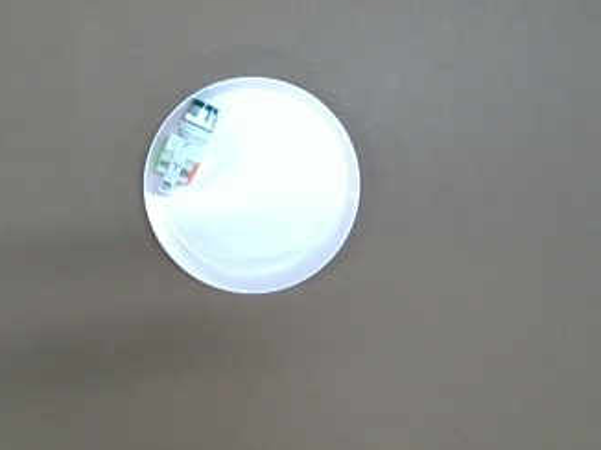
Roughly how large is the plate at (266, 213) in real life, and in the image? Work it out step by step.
True span ≈ 18.4 cm
Edge pixels: (144, 185), (360, 185)
Span in pixels = 360 - 144 = 216 px
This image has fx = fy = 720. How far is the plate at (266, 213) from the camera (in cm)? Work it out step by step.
Distance = focal length · true span / span in pixels = 720 · 18.4 / 216 = 61.3 cm
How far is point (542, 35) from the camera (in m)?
0.608
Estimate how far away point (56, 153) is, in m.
0.623
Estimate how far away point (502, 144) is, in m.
0.618
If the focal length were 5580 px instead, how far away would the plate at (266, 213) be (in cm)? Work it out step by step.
Distance = focal length · true span / span in pixels = 5580 · 18.4 / 216 = 475.3 cm
